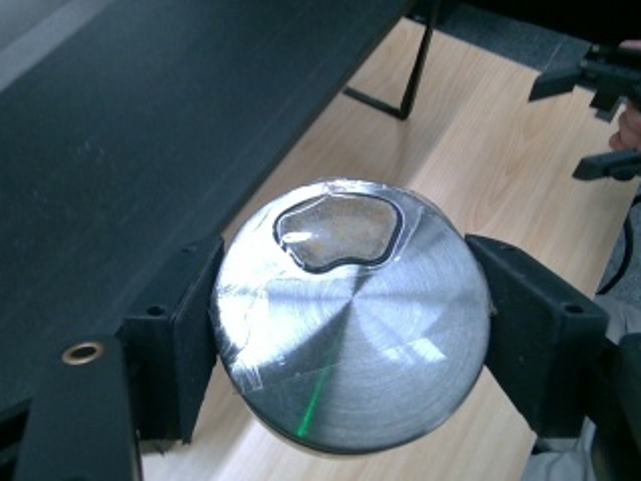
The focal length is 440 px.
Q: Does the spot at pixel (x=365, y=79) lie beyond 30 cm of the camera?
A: yes
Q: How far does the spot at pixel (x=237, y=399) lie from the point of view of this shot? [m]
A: I'd say 0.478 m.
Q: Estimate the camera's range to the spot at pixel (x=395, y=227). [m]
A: Around 0.092 m.
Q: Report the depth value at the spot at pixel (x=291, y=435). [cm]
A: Maybe 7.7 cm.
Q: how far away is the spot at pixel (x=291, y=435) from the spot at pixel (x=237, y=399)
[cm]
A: Around 43.5 cm.
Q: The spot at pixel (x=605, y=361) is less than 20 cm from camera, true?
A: yes
